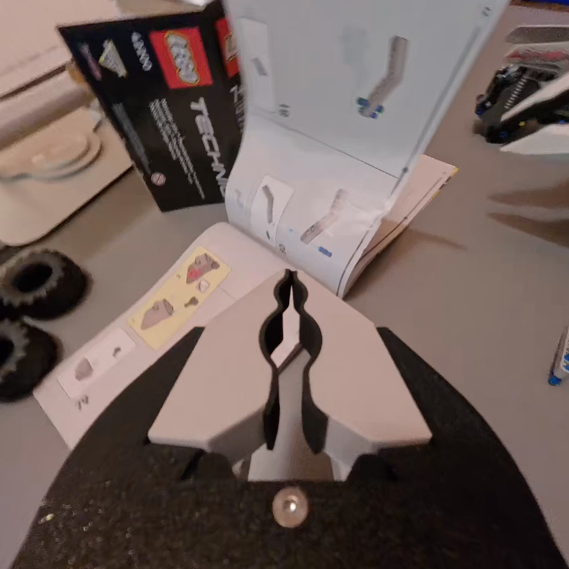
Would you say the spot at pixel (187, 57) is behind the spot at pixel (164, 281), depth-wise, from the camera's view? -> No
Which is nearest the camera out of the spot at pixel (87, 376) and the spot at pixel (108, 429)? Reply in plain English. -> Measured from the camera, the closer of the spot at pixel (87, 376) and the spot at pixel (108, 429) is the spot at pixel (108, 429).
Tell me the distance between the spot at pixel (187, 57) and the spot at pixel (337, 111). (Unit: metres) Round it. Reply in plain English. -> The straight-line distance between the spot at pixel (187, 57) and the spot at pixel (337, 111) is 0.10 metres.
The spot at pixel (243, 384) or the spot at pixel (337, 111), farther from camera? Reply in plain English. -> Of the spot at pixel (243, 384) and the spot at pixel (337, 111), the one farther from the camera is the spot at pixel (337, 111).
